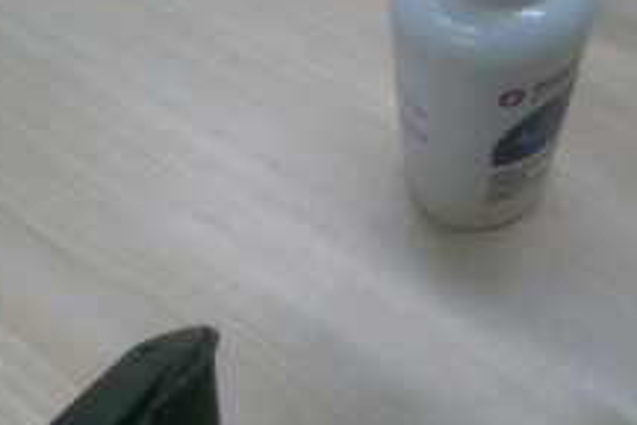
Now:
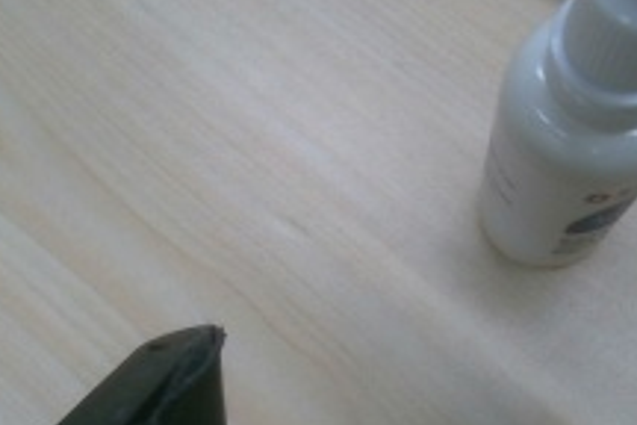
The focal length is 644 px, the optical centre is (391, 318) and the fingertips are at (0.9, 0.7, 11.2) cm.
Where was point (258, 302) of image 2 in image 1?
[176, 307]
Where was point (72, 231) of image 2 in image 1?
out of view
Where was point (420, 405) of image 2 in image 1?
[367, 395]
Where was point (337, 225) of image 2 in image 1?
[257, 217]
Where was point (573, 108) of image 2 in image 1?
out of view
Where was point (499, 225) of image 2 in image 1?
[425, 181]
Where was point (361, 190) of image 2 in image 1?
[279, 178]
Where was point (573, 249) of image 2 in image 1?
[509, 192]
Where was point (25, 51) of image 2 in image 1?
out of view
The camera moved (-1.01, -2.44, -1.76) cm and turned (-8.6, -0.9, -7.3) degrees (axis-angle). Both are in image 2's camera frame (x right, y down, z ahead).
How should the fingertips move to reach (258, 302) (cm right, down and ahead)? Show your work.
Match in image 1: (176, 307)
Lens distortion: small
Corrected for the turn = (176, 307) rotated by (8.6, 0.9, 7.3) degrees = (193, 183)
Disparity in y = 183 - 302 = -119 px
Pixels from centre = 183 - 318 = -135 px
Depth = (focal length × move down - pixels from centre × move ahead) / disparity = (644 × (-2.44) - (-135) × (-1.76)) / (-119) = (-1571.36 - 237.6) / (-119) = -1808.96 / (-119) = 15.2 cm
Right of the camera = (x - centre x) × depth / focal length = (258 - 391) × 15.2 / 644 = -3.1 cm
Down from the camera = (y - centre y) × depth / focal length = (302 - 318) × 15.2 / 644 = -0.4 cm
Offset = (right, down, depth) - fingertips = (-3.1, -0.4, 15.2) - (0.9, 0.7, 11.2) = (-4.0, -1.1, 4.0) cm
Would the fingertips close on that exact spot? no
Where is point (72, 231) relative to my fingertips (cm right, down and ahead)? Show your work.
Match in image 1: out of view, so can't triangulate
Estimated depth ≈ 15.8 cm
Right of the camera = (x - centre x) × depth / focal length = (72 - 391) × 15.8 / 644 = -7.8 cm
Down from the camera = (y - centre y) × depth / focal length = (231 - 318) × 15.8 / 644 = -2.1 cm
Offset = (right, down, depth) - fingertips = (-7.8, -2.1, 15.8) - (0.9, 0.7, 11.2) = (-8.7, -2.8, 4.6) cm
Would the fingertips close on that exact spot? no
